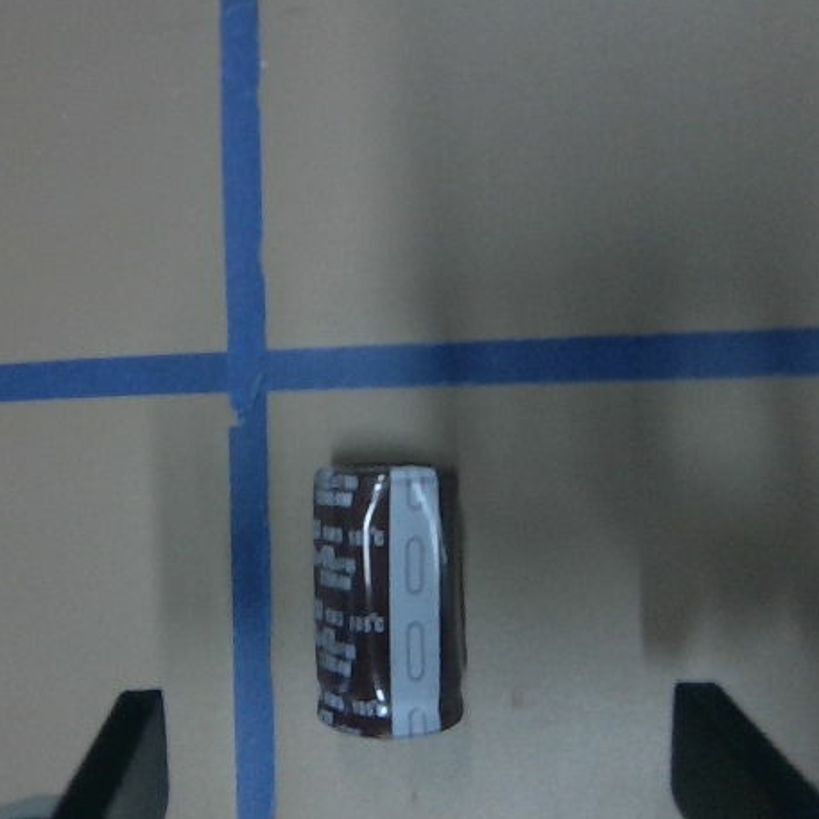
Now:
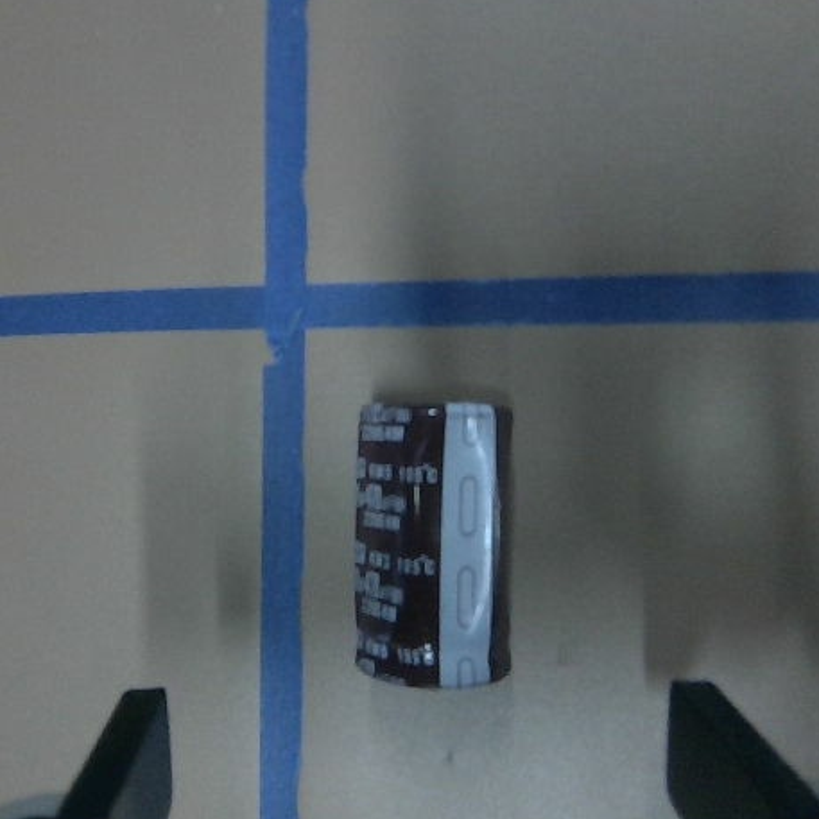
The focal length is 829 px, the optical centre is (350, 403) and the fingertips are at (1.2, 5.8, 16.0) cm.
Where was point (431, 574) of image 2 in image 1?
[381, 631]
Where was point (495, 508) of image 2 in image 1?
[442, 564]
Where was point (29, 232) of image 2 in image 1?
[4, 305]
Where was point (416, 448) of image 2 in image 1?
[364, 513]
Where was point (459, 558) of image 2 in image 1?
[407, 614]
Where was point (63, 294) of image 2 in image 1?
[38, 363]
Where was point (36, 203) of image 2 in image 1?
[10, 278]
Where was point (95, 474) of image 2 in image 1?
[73, 528]
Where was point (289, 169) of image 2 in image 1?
[247, 243]
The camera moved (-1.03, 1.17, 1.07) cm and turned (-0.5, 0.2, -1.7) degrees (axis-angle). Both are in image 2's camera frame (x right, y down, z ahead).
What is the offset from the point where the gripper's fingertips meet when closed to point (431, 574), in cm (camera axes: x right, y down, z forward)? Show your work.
Same point in image 1: (381, 631)
Lens distortion: small
Corrected for the turn = (381, 631) rotated by (0.5, -0.2, 1.7) degrees = (371, 624)
Parallax in x = 371 − 431 = -60 px
Pixels from centre = 371 − 350 = 21 px
Depth = (focal length × move right − pixels from centre × move ahead) / parallax = (829 × (-1.03) − 21 × 1.07) / (-60) = (-853.87 − 22.47) / (-60) = -876.34 / (-60) = 14.6 cm
Right of the camera = (x − centre x) × depth / focal length = (431 − 350) × 14.6 / 829 = 1.4 cm
Down from the camera = (y − centre y) × depth / focal length = (574 − 403) × 14.6 / 829 = 3.0 cm
Offset = (right, down, depth) − fingertips = (1.4, 3.0, 14.6) − (1.2, 5.8, 16.0) = (0.2, -2.8, -1.4) cm
Between the fingers? no
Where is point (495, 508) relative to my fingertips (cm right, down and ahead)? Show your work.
Same point in image 1: (442, 564)
Lens distortion: small
Corrected for the turn = (442, 564) rotated by (0.5, -0.2, 1.7) degrees = (434, 559)
Parallax in x = 434 − 495 = -61 px
Pixels from centre = 434 − 350 = 84 px
Depth = (focal length × move right − pixels from centre × move ahead) / parallax = (829 × (-1.03) − 84 × 1.07) / (-61) = (-853.87 − 89.88) / (-61) = -943.75 / (-61) = 15.5 cm
Right of the camera = (x − centre x) × depth / focal length = (495 − 350) × 15.5 / 829 = 2.7 cm
Down from the camera = (y − centre y) × depth / focal length = (508 − 403) × 15.5 / 829 = 2.0 cm
Offset = (right, down, depth) − fingertips = (2.7, 2.0, 15.5) − (1.2, 5.8, 16.0) = (1.5, -3.8, -0.5) cm
Between the fingers? no
